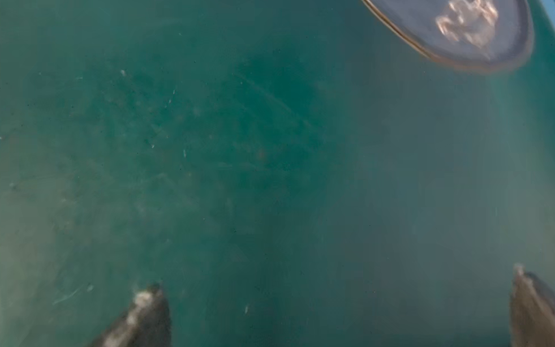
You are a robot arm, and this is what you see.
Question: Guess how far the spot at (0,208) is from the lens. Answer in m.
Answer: 0.21 metres.

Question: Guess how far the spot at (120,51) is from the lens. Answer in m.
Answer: 0.25 metres.

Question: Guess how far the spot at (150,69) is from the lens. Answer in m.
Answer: 0.25 metres.

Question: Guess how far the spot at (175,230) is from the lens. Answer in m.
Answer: 0.23 metres.

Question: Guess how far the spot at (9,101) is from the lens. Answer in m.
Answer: 0.22 metres.

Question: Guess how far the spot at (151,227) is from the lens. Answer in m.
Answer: 0.23 metres.

